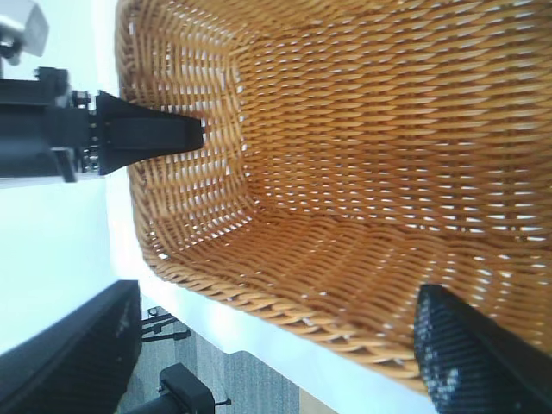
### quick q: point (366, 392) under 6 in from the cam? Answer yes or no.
no

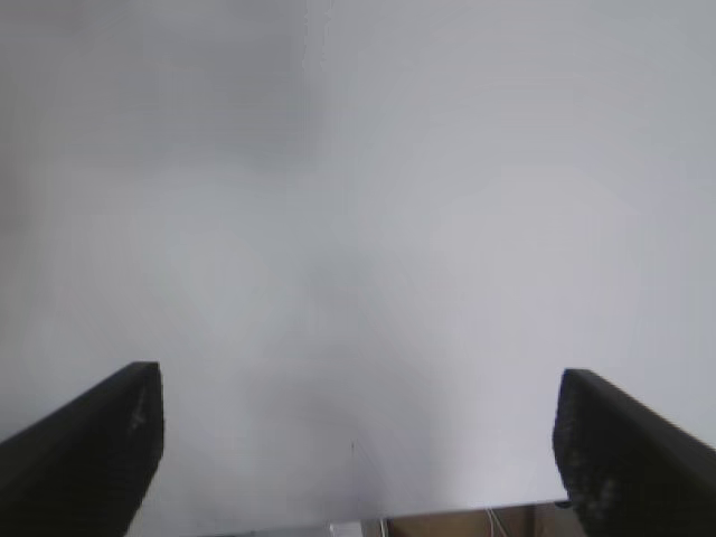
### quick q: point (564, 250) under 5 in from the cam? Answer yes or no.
no

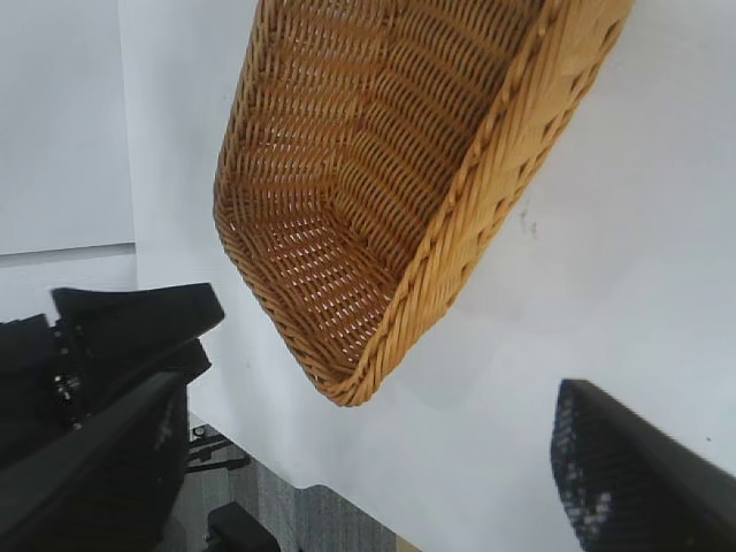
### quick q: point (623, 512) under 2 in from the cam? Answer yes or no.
no

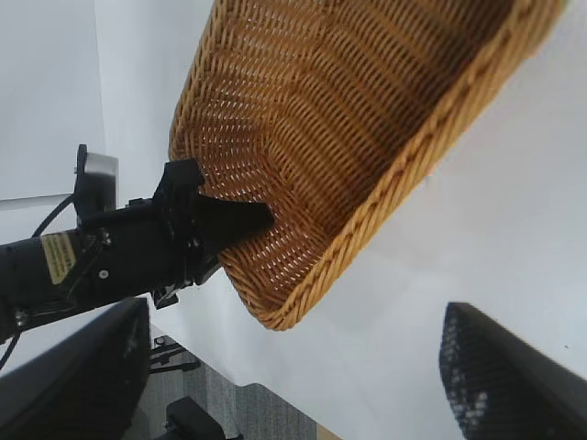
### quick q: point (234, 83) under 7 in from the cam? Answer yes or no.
no

